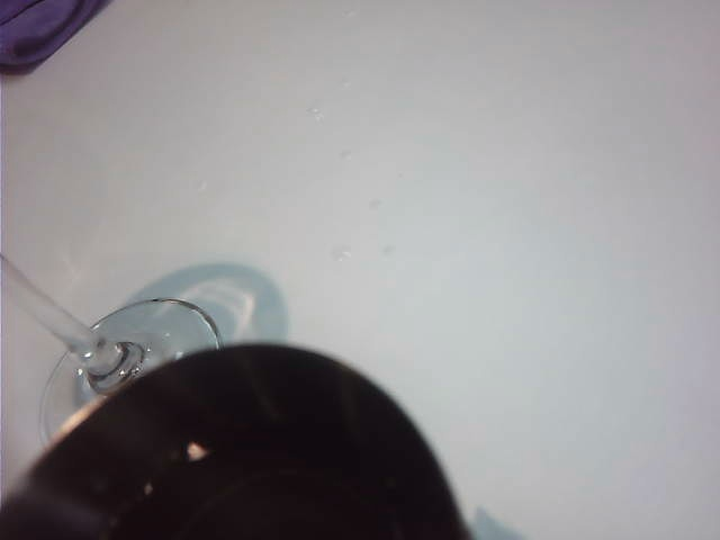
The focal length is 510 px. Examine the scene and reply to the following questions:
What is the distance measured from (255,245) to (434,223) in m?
0.08

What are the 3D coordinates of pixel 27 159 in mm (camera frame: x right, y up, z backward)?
(-208, 67, -315)

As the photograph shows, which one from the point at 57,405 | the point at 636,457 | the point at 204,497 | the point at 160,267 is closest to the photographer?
the point at 636,457

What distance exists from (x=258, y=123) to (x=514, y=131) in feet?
0.46

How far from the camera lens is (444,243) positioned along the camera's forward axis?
213mm

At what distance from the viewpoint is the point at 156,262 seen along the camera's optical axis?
0.24m

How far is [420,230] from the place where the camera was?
22.0cm

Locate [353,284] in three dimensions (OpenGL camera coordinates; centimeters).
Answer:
(-0.5, -0.6, -20.9)

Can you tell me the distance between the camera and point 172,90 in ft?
1.09

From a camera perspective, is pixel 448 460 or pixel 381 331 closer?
pixel 448 460

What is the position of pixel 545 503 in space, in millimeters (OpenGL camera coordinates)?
(52, -68, -148)

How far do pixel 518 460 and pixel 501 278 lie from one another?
0.07m

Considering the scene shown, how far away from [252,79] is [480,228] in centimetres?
19.0

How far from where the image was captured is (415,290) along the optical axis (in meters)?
0.20

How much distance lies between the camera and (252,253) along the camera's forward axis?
0.23 m

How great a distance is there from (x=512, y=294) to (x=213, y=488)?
12.6 centimetres

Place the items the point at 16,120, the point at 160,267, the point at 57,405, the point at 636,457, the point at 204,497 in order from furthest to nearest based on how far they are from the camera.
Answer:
the point at 16,120 > the point at 160,267 > the point at 57,405 > the point at 204,497 > the point at 636,457

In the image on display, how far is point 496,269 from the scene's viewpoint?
0.658 ft

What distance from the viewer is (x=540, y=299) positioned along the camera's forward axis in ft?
0.62

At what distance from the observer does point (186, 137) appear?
296 millimetres

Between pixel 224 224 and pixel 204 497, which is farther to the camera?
pixel 224 224

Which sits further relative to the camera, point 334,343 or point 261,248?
point 261,248

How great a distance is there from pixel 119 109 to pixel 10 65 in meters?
0.15
